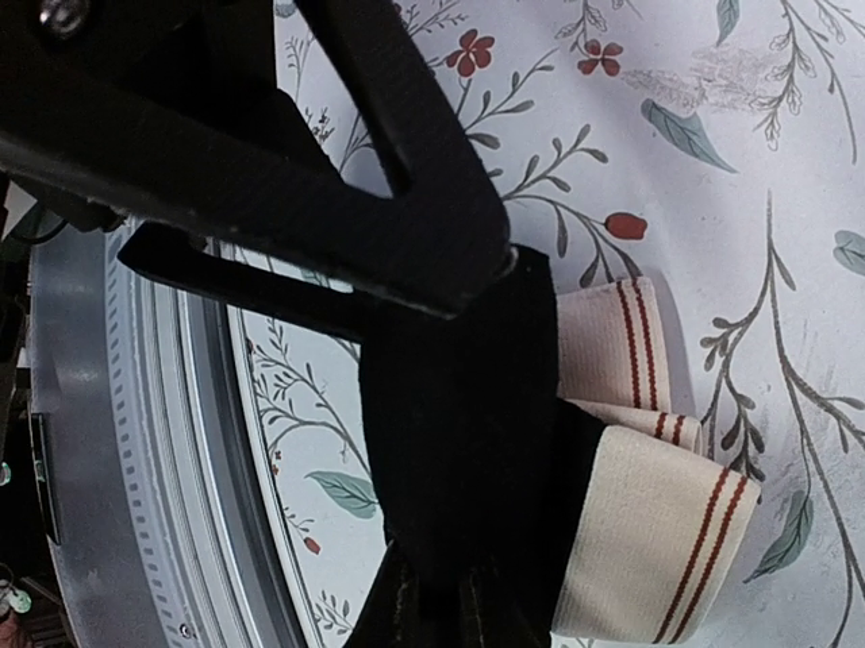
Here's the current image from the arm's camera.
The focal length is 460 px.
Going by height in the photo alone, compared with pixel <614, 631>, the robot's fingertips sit higher.
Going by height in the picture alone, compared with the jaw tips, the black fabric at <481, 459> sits higher.
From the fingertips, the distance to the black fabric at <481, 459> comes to 0.030 metres.
